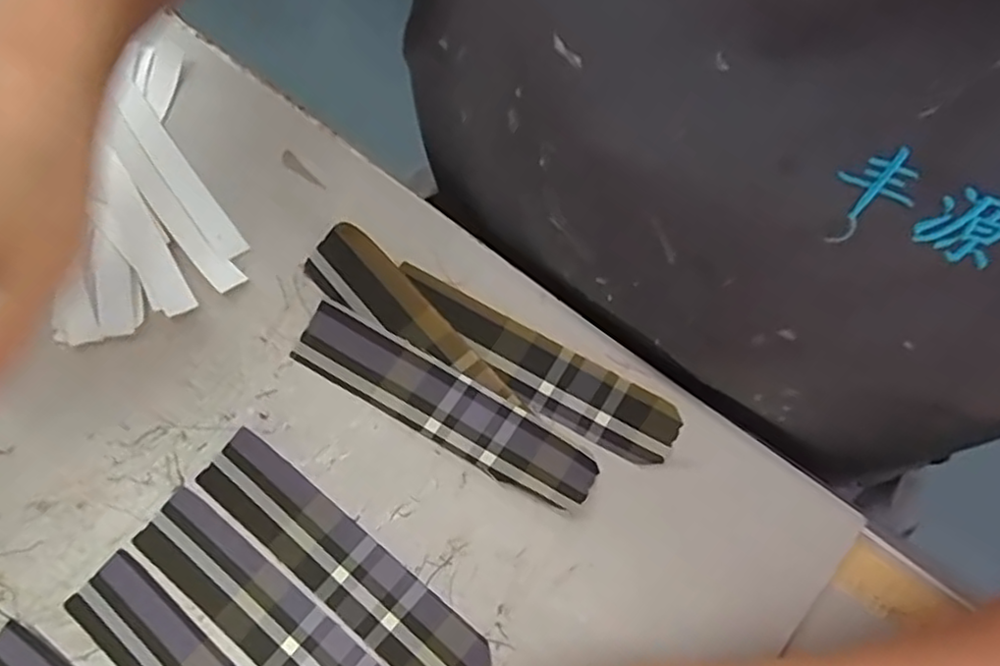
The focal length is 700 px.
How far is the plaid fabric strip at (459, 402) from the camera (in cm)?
30.3
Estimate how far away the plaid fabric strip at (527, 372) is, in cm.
30.8
